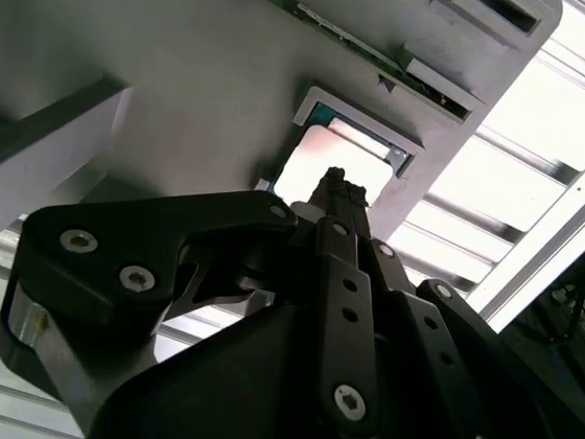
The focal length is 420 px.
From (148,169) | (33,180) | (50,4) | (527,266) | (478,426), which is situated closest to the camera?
(478,426)

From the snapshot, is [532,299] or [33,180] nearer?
[33,180]

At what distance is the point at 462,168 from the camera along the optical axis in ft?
0.656

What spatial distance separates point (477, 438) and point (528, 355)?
1637 mm

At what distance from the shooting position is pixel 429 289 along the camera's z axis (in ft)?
0.374

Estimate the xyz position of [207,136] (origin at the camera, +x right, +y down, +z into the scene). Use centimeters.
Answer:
(-3.9, -3.8, 19.3)

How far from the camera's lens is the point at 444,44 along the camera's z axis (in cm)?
16.6

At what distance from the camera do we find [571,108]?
0.597ft

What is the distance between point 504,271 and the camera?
230mm

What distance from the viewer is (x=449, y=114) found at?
15.4cm

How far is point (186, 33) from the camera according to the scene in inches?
6.74

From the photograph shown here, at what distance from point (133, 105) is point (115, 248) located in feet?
0.426

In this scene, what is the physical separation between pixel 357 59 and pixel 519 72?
6.8cm

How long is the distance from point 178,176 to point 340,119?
0.085 metres

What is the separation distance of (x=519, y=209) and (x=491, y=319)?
77mm

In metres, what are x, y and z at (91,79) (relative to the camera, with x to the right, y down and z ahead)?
(-0.088, -0.061, 0.184)

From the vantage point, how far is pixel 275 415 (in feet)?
0.208

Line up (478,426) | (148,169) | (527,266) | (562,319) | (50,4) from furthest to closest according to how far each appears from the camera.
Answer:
(562,319)
(527,266)
(148,169)
(50,4)
(478,426)

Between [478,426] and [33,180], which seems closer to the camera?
[478,426]

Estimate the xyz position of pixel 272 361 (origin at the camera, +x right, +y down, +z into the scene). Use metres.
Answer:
(-0.004, 0.025, 0.073)

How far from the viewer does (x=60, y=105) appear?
0.152m

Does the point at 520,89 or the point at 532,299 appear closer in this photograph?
the point at 520,89

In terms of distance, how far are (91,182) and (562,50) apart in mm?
224
